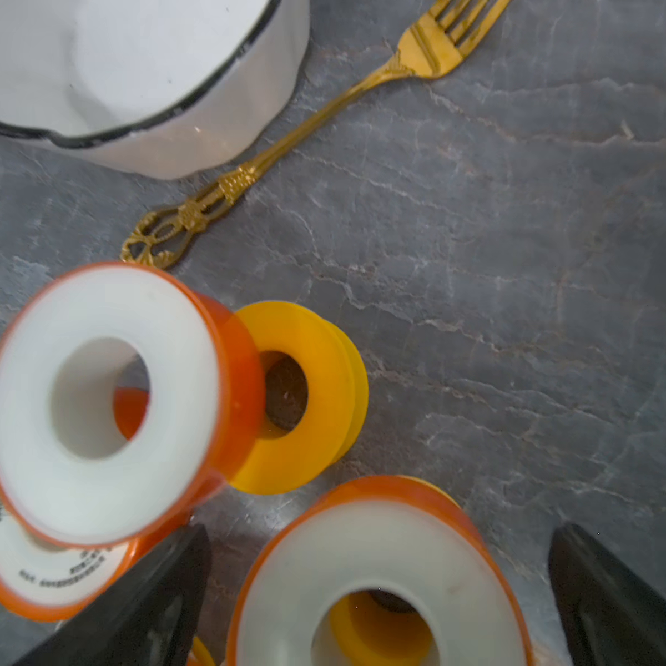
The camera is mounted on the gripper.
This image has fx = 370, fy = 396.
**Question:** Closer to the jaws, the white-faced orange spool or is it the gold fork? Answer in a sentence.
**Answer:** That's the white-faced orange spool.

